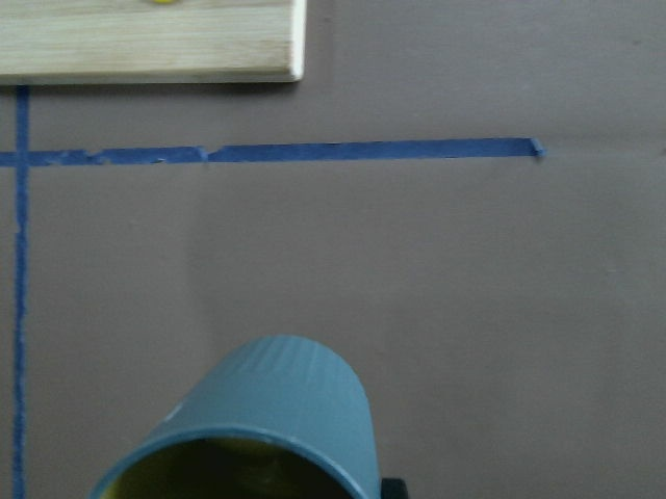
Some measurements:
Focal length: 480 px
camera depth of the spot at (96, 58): 28.1cm
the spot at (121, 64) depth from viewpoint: 27.8cm
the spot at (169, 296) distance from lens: 28.7cm
